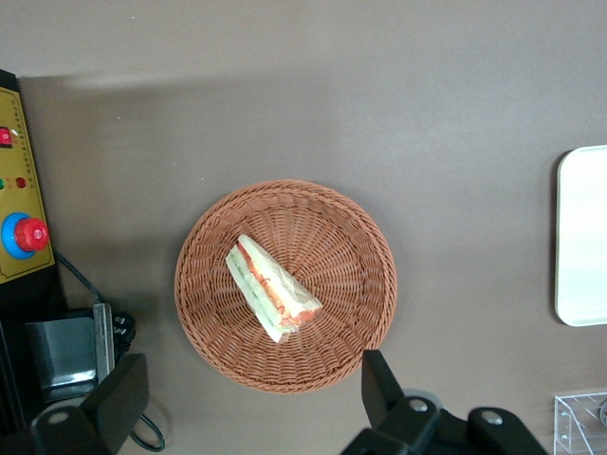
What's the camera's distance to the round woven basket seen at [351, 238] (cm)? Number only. 50.7
